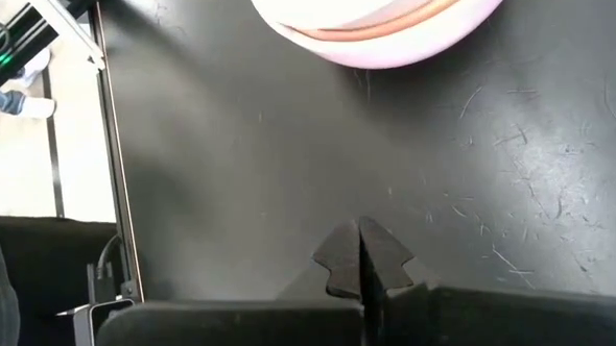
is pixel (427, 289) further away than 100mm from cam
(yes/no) No.
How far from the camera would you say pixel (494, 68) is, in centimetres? 25.0
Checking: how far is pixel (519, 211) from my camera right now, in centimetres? 22.9
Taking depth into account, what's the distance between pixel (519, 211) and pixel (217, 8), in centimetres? 36.5
